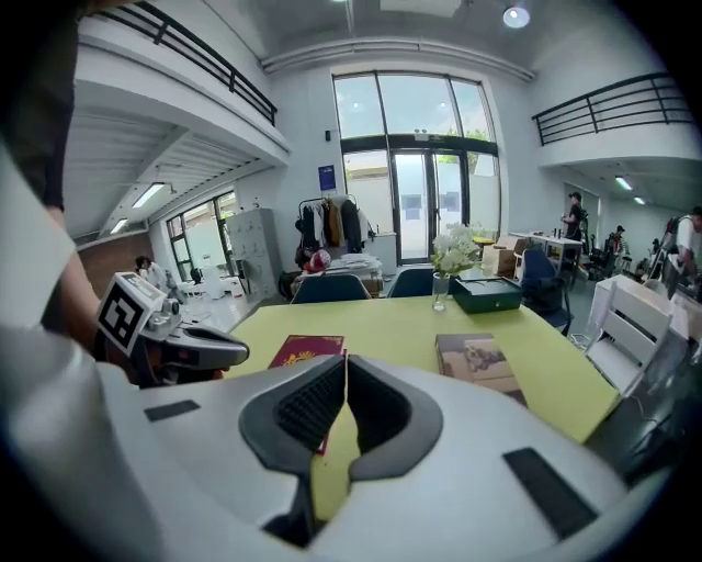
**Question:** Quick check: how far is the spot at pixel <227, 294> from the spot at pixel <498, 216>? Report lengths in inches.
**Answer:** Approximately 269.7 inches.

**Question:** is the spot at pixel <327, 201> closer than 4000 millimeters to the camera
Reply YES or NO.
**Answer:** YES

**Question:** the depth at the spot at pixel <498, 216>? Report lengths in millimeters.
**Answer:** Roughly 2936 millimeters from the viewpoint.

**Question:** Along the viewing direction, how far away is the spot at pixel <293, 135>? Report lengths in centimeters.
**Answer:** Somewhere near 258.3 centimeters.

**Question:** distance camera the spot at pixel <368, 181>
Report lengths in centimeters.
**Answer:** The camera is 308.4 centimeters from the spot at pixel <368, 181>.

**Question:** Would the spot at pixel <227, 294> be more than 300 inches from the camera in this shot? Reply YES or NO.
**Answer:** NO

